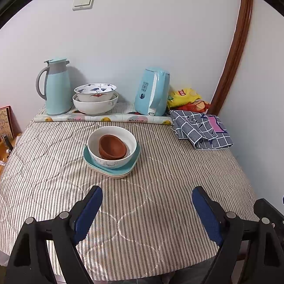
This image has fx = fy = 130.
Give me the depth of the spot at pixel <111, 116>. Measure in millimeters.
Approx. 501 millimeters.
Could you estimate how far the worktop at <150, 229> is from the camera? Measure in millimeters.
Approx. 244 millimeters.
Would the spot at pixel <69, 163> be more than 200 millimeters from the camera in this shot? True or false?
True.
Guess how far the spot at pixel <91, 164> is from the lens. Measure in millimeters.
Approx. 308 millimeters.
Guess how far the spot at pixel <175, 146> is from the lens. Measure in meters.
Approx. 0.470 meters.
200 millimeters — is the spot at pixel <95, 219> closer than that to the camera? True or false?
False.
